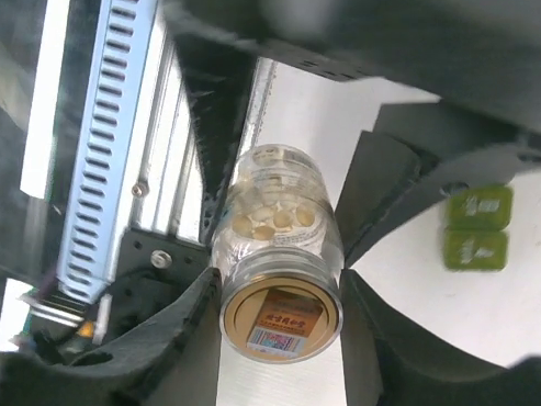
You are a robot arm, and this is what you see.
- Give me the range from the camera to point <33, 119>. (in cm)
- About 32.7cm
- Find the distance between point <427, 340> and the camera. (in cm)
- About 8.2cm
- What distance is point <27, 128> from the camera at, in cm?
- About 32.9cm
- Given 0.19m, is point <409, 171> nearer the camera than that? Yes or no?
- Yes
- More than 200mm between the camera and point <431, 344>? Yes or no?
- No
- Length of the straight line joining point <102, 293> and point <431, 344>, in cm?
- About 31.4cm
